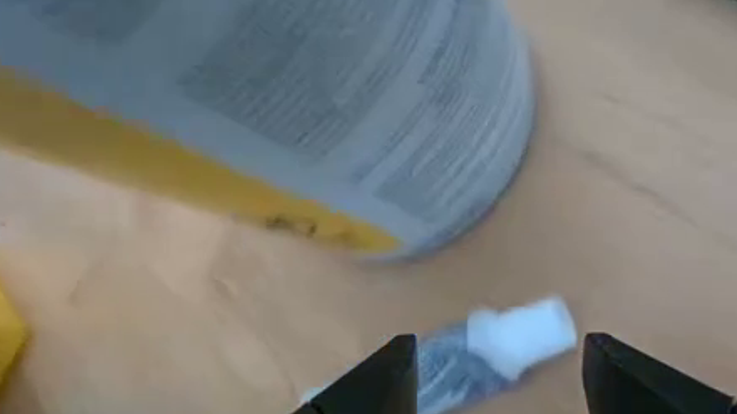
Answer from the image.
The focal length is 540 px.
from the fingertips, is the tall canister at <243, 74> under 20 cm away Yep.
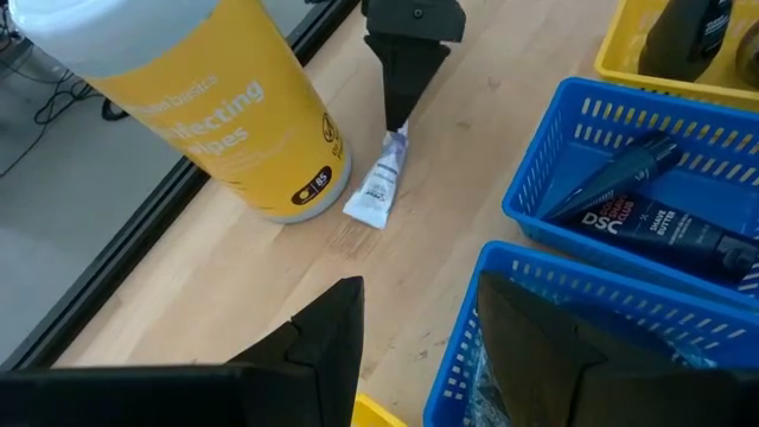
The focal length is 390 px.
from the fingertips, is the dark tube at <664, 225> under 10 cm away Nope.
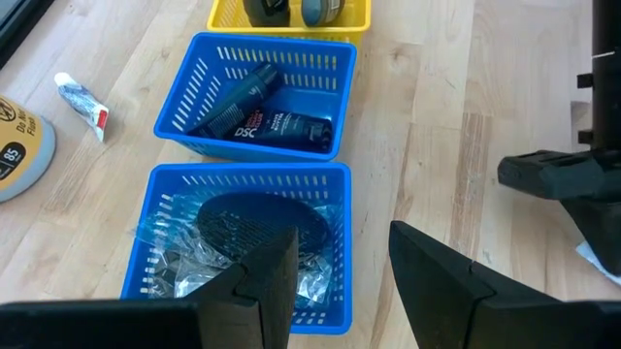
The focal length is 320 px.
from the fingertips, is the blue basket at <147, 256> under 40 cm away Yep.
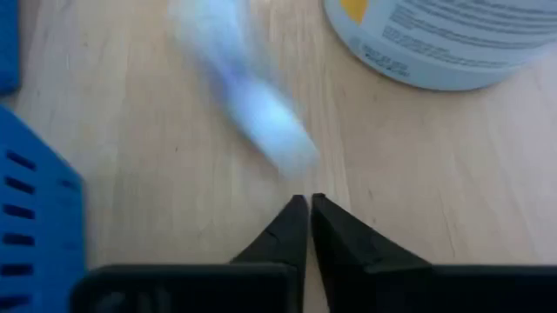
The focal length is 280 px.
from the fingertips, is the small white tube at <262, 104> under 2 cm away Nope.
